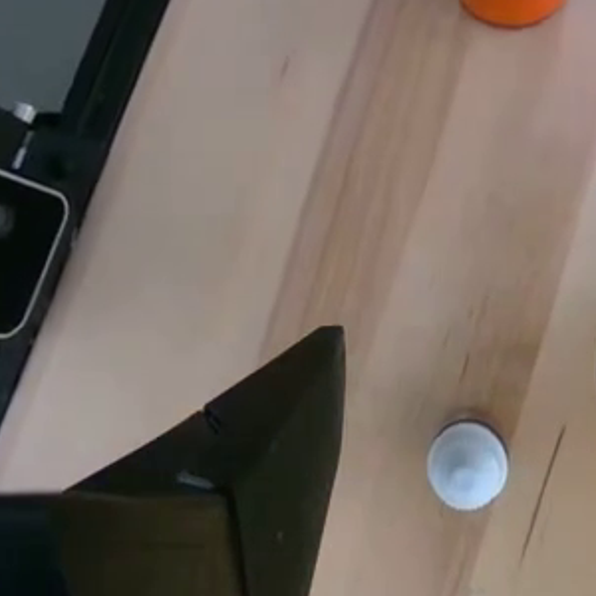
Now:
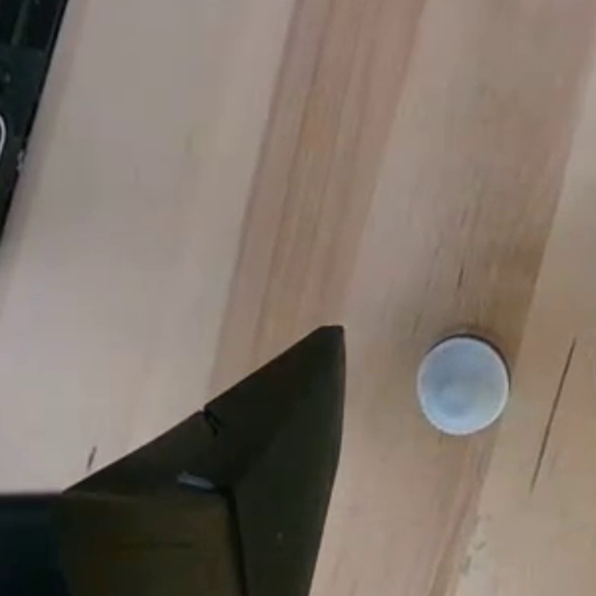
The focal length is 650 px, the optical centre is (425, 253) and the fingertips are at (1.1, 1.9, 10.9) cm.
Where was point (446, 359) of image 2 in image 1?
[453, 442]
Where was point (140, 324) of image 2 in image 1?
[170, 396]
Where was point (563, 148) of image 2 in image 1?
[559, 257]
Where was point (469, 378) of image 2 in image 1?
[472, 460]
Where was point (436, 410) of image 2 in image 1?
[442, 485]
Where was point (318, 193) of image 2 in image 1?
[342, 287]
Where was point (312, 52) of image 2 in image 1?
[343, 163]
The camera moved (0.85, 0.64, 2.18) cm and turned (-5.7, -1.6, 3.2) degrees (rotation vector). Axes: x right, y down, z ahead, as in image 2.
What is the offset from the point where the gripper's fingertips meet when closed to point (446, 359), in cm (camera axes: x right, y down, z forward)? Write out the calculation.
Same point in image 1: (453, 442)
Lens distortion: small
With the camera's turn undone = (453, 442) rotated by (5.7, 1.6, -3.2) degrees = (479, 372)
Shift in x = 479 − 446 = 33 px
Pixels from centre = 479 − 425 = 54 px
Depth = (focal length × move right − pixels from centre × move ahead) / shift = (650 × 0.85 − 54 × 2.18) / 33 = (552.5 − 117.72) / 33 = 434.78 / 33 = 13.2 cm
Right of the camera = (x − centre x) × depth / focal length = (446 − 425) × 13.2 / 650 = 0.4 cm
Down from the camera = (y − centre y) × depth / focal length = (359 − 253) × 13.2 / 650 = 2.2 cm
From the fingertips = (right, down, depth) − fingertips = (0.4, 2.2, 13.2) − (1.1, 1.9, 10.9) = (-0.7, 0.3, 2.3) cm
Between the fingers? no
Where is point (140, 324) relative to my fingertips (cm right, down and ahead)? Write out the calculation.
Same point in image 1: (170, 396)
Lens distortion: small
With the camera's turn undone = (170, 396) rotated by (5.7, 1.6, -3.2) degrees = (201, 341)
Shift in x = 201 − 140 = 61 px
Pixels from centre = 201 − 425 = -224 px
Depth = (focal length × move right − pixels from centre × move ahead) / shift = (650 × 0.85 − (-224) × 2.18) / 61 = (552.5 − (-488.32)) / 61 = 1040.82 / 61 = 17.1 cm
Right of the camera = (x − centre x) × depth / focal length = (140 − 425) × 17.1 / 650 = -7.5 cm
Down from the camera = (y − centre y) × depth / focal length = (324 − 253) × 17.1 / 650 = 1.9 cm
From the fingertips = (right, down, depth) − fingertips = (-7.5, 1.9, 17.1) − (1.1, 1.9, 10.9) = (-8.6, 0.0, 6.2) cm
Between the fingers? no
